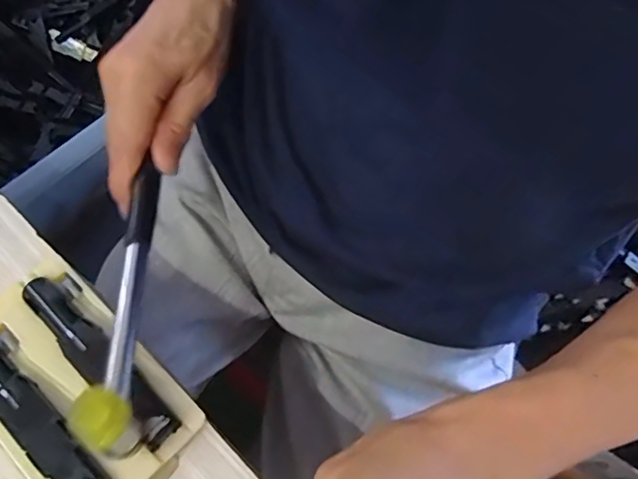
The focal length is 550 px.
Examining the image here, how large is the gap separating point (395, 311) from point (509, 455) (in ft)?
0.493

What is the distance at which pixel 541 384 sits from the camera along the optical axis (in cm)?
29.2

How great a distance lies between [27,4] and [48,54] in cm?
6.3

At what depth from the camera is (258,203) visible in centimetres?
41.8

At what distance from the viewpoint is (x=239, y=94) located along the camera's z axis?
384 millimetres

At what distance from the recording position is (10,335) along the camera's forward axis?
0.955ft

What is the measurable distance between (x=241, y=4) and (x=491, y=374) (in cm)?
35.5

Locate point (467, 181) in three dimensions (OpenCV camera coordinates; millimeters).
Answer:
(85, -34, 343)

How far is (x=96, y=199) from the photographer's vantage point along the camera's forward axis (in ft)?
1.782

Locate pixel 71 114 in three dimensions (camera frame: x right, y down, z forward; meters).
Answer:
(-0.300, -0.151, 0.627)

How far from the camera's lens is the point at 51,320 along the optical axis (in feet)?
0.964

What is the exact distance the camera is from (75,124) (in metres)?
0.626

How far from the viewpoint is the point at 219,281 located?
16.75 inches

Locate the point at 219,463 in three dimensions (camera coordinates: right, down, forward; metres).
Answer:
(-0.058, 0.128, 0.304)

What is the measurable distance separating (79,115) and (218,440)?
0.478 meters

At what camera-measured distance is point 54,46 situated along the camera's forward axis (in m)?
0.646

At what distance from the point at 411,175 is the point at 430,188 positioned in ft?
0.050

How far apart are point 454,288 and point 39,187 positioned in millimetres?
345
